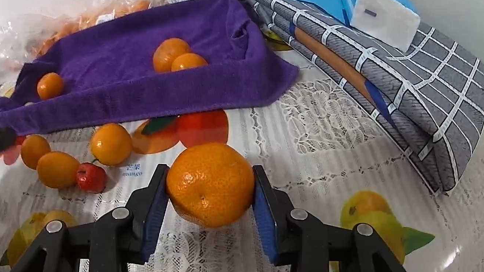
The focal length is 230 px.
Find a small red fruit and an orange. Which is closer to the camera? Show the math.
Small red fruit: at (91, 177), depth ≈ 14.4 cm
Orange: at (210, 181), depth ≈ 9.5 cm
Compare the depths: 9.5 < 14.4
Closer: orange
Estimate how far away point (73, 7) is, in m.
0.442
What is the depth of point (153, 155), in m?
0.172
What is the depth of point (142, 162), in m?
0.168
